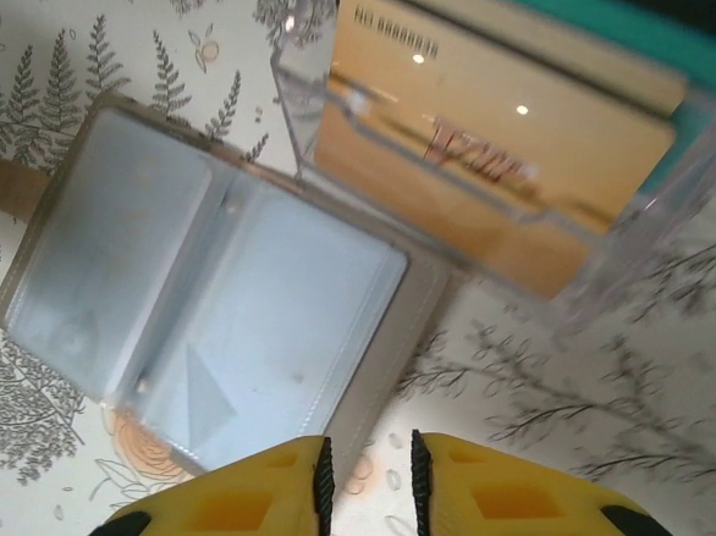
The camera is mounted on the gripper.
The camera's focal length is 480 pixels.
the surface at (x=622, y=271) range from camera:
14cm
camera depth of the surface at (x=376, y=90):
13cm
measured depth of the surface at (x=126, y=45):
19cm
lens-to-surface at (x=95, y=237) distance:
18cm
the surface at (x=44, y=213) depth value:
19cm
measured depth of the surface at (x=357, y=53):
13cm
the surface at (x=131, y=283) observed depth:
17cm
